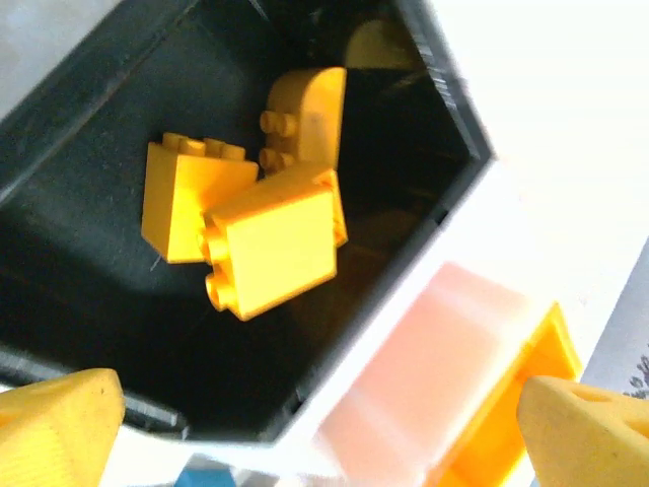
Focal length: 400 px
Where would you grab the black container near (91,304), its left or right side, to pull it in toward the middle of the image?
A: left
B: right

B

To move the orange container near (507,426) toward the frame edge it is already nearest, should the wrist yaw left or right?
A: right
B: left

B

